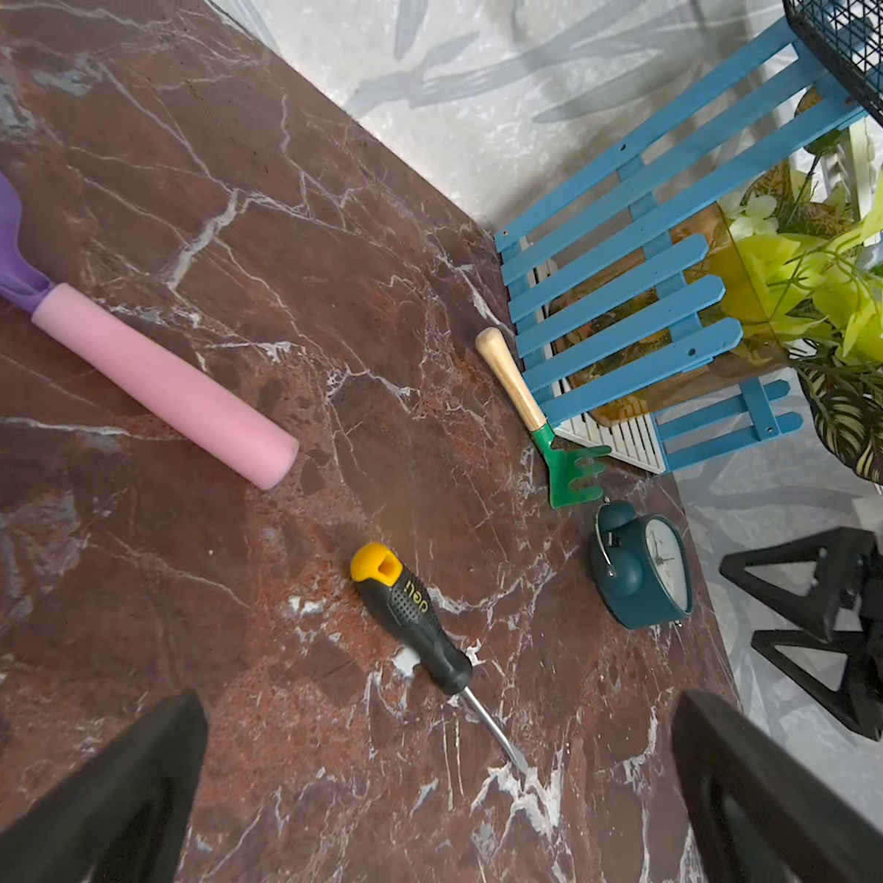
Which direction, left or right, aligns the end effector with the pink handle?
left
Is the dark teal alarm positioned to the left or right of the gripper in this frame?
right
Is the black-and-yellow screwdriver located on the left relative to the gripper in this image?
yes
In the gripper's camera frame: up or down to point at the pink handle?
up
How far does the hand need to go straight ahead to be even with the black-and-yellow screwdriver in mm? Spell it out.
one hundred fifteen millimetres
